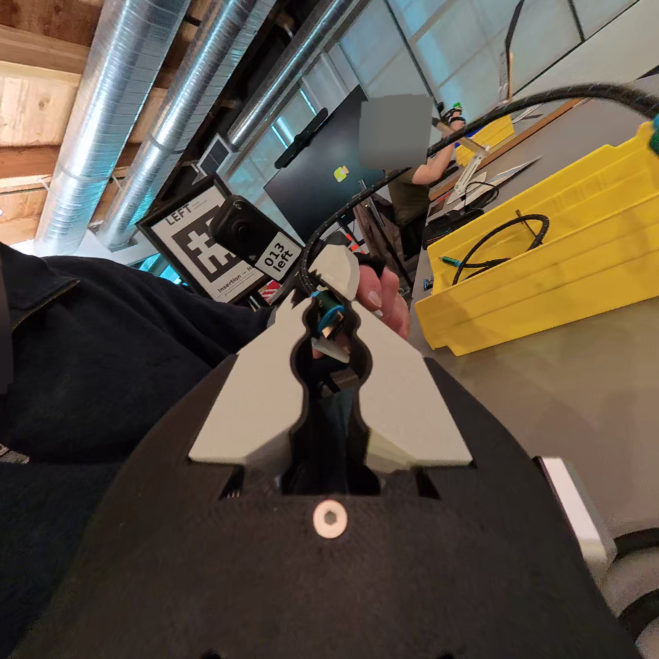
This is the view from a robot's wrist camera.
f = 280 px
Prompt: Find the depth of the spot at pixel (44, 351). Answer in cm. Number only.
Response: 25.1

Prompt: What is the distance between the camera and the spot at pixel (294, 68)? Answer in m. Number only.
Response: 3.632

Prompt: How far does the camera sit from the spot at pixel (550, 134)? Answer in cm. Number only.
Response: 108.7

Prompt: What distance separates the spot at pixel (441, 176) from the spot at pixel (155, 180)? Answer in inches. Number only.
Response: 145.0

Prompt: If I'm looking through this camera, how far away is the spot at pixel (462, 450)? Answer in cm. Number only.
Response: 6.6

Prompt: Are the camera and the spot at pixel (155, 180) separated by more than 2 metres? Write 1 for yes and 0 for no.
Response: 1

